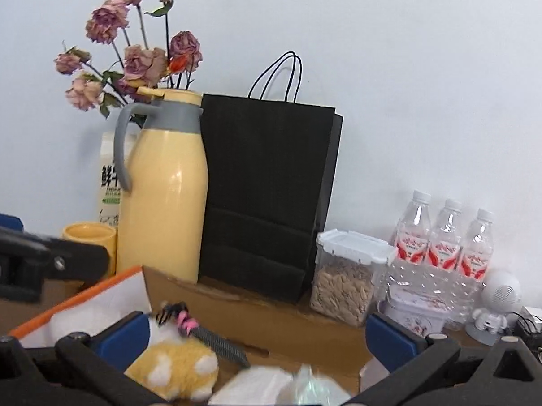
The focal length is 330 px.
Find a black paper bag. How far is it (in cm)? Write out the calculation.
Pixel: (271, 154)
Edges: (247, 289), (273, 101)
Apparent size = sqrt((273 - 247)^2 + (289 - 101)^2) = 190 px
Physical size ≈ 32.5 cm
Depth = focal length * physical size / apparent size = 330 * 32.5 / 190 = 56.4 cm
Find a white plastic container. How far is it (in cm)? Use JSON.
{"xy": [351, 261], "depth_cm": 48.8}
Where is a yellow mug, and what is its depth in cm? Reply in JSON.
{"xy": [87, 229], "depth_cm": 52.6}
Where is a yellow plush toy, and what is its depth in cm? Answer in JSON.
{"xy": [174, 370], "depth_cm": 26.7}
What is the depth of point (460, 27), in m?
0.451
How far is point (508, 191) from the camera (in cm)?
48.7
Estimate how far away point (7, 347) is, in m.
0.068
